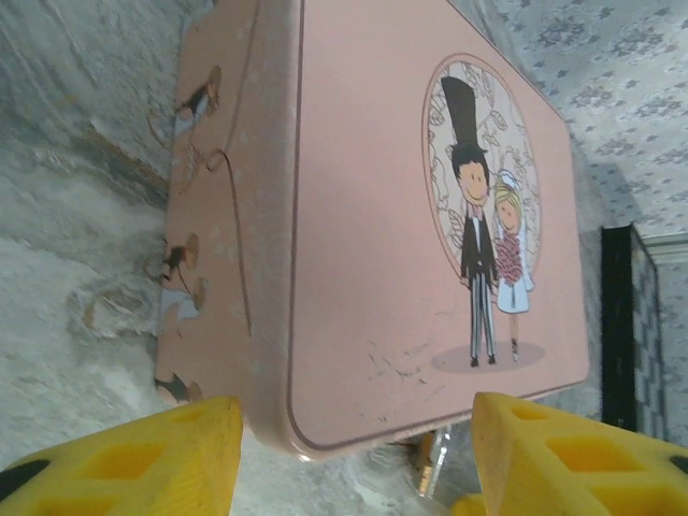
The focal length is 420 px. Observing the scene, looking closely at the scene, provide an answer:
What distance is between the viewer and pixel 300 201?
0.381 ft

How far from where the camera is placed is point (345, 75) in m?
0.136

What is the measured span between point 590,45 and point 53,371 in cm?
60.9

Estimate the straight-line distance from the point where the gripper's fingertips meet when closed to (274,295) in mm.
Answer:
37

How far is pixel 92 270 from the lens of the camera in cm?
15.1

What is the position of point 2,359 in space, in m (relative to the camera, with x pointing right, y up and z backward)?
(-0.108, -0.031, -0.130)

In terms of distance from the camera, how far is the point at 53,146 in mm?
146

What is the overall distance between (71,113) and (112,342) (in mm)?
84

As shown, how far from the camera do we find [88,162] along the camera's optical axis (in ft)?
0.503

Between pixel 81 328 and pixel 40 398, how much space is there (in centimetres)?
2.4

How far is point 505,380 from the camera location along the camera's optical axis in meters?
0.184

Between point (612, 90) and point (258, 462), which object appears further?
point (612, 90)

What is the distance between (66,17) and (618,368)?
66.0cm

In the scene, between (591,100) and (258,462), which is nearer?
(258,462)

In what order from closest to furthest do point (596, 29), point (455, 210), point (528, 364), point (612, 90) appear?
1. point (455, 210)
2. point (528, 364)
3. point (596, 29)
4. point (612, 90)

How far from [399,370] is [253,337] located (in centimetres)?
4.9

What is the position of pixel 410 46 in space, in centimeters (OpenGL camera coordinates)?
(2.4, 8.3, -16.4)

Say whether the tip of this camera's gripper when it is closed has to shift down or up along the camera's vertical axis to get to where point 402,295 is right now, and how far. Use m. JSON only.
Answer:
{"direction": "up", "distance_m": 0.023}

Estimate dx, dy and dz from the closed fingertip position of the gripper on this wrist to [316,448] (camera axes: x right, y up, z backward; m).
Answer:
(-0.010, -0.014, -0.015)

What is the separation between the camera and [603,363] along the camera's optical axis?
0.574 meters

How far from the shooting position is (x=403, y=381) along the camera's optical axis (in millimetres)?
135

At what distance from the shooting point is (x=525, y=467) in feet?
0.216

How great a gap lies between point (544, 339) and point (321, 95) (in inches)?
6.72

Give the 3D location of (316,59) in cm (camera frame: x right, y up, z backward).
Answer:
(-1.0, 6.0, -12.7)

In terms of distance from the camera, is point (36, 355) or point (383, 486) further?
point (383, 486)

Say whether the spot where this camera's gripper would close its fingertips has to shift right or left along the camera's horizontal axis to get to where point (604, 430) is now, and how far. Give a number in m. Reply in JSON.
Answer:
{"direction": "right", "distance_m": 0.042}

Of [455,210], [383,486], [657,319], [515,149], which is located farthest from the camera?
[657,319]
